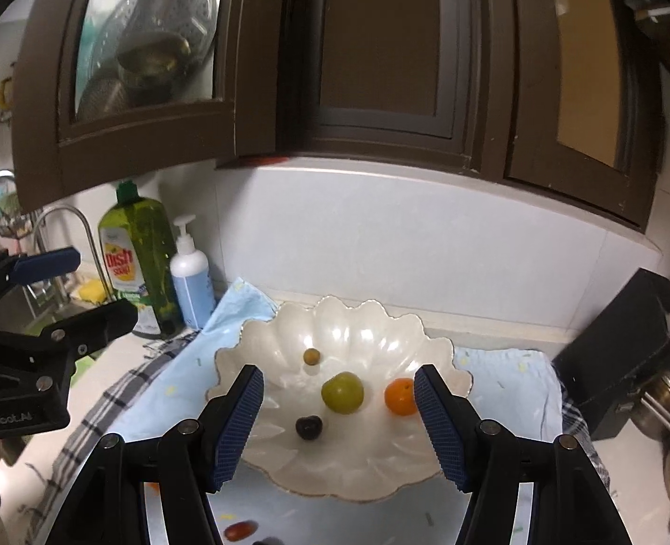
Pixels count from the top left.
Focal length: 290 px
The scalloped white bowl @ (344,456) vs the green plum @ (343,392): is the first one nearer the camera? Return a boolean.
true
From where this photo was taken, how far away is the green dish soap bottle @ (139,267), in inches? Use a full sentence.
The estimated depth of the green dish soap bottle @ (139,267) from the camera is 13.5 inches.
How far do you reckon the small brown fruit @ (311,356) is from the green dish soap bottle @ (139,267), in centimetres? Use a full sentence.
The direct distance between the small brown fruit @ (311,356) and the green dish soap bottle @ (139,267) works out to 27.5 centimetres.
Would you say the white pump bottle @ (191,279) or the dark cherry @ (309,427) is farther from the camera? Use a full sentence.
Between the white pump bottle @ (191,279) and the dark cherry @ (309,427), the greater distance from the camera belongs to the white pump bottle.
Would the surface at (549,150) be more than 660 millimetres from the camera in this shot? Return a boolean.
false
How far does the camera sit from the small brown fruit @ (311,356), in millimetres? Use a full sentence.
The camera is separated from the small brown fruit @ (311,356) by 376 millimetres.
